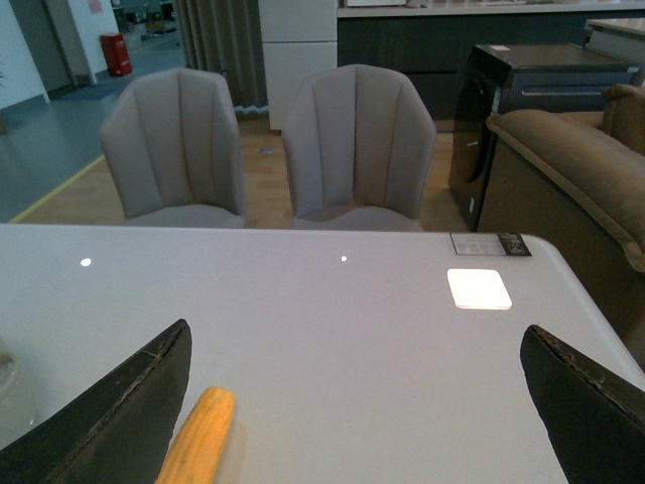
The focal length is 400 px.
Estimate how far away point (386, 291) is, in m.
0.66
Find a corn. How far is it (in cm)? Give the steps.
Pixel: (194, 456)
Opposite edges: (179, 431), (223, 448)
Apparent size = sqrt((223 - 179)^2 + (448 - 431)^2) = 47 px
True size: about 4.5 cm
Depth = focal length * true size / apparent size = 400 * 4.5 / 47 = 38.3 cm
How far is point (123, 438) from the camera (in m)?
0.07
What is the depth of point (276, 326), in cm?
59.8
